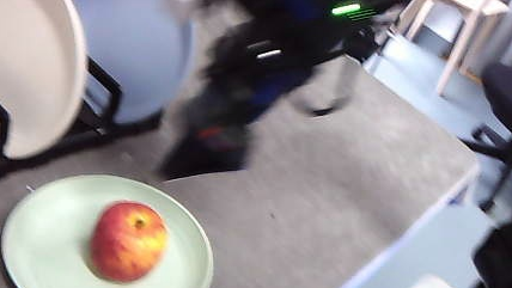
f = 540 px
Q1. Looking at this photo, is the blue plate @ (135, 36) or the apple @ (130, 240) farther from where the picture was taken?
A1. The blue plate is more distant.

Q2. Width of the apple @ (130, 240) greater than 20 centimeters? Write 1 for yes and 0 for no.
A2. 0

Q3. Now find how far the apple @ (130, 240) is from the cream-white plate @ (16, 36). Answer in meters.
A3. Approximately 0.270 meters.

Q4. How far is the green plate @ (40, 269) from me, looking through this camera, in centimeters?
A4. The green plate @ (40, 269) sits about 52.2 centimeters away.

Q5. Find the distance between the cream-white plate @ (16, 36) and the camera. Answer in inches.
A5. Depth: 23.2 inches.

